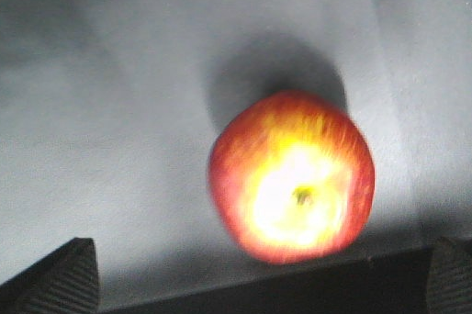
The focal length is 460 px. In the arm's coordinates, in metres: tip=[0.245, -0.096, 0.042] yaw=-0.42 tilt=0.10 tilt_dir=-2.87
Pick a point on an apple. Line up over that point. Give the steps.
Apple: pixel (293, 175)
Spot straight below the gripper: (275, 175)
Offset right in the image ≈ 0.006 m
Offset up in the image ≈ 0.001 m
Image right, in the arm's axes = (cos(yaw), sin(yaw)) = (cos(-0.42), sin(-0.42)) = (0.913, -0.408)
Image up, in the arm's axes = (-sin(yaw), cos(yaw)) = (0.408, 0.913)
Move = offset right × image right + offset up × image up = 0.006 × (0.913, -0.408) + 0.001 × (0.408, 0.913) = (0.006, -0.002) m
Target = tip + move = (0.245, -0.096) + (0.006, -0.002) = (0.251, -0.098) m
Distance to move = √(0.006² + (-0.002)²) = 0.006 m
Already lined up (within 0.02 m)? 0.006 < 0.02, so yes
